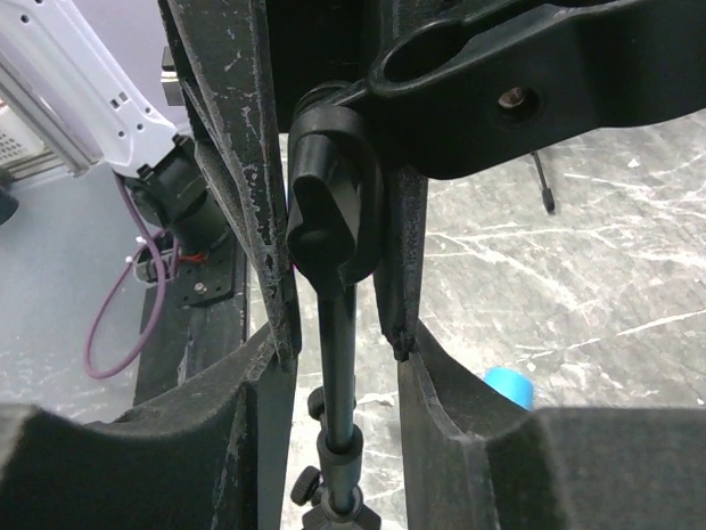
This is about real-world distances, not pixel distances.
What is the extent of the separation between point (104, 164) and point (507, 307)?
2.249 ft

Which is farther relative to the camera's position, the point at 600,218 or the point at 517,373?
the point at 600,218

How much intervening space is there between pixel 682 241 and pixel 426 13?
447 mm

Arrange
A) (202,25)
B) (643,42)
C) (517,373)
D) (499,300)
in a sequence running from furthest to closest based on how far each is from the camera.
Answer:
(499,300), (517,373), (202,25), (643,42)

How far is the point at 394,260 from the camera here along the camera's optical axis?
10.8cm

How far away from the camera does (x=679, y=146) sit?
1.655 ft

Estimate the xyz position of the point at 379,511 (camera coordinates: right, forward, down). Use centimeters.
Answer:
(2.1, 37.9, 18.9)

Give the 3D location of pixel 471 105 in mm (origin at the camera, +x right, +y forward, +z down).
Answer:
(20, 84, -27)

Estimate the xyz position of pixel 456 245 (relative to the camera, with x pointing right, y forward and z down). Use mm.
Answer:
(107, 511, -20)

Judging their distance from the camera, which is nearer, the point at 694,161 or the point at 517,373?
the point at 517,373

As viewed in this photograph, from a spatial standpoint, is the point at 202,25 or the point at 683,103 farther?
the point at 202,25

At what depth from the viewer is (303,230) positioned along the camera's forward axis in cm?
9.4

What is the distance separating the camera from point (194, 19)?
0.301 feet

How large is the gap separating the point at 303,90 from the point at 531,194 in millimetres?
439

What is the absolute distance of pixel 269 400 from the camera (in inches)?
4.10

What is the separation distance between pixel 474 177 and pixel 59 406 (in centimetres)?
51.7

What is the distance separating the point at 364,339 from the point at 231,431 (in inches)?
15.80

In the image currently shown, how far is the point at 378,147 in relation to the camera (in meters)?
0.09

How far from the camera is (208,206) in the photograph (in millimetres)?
571

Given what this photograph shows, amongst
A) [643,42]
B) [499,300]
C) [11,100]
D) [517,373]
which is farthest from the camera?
[11,100]

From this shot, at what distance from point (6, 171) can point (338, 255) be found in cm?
102.8

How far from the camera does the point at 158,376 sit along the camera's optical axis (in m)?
0.51

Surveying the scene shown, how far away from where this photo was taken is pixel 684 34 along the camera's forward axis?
0.201 ft
